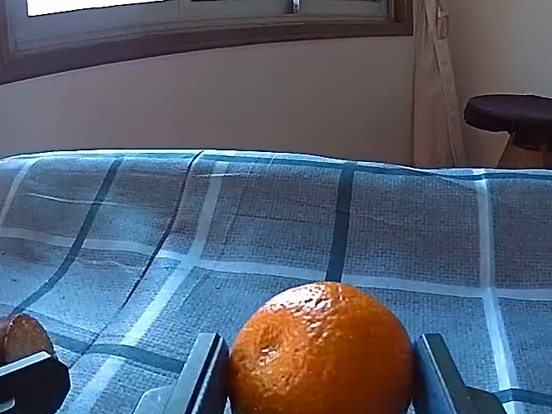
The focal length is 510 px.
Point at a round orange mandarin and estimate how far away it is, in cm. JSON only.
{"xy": [321, 378], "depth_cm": 10.0}
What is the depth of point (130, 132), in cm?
133.5
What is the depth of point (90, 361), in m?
0.258
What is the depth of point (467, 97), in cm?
246.3
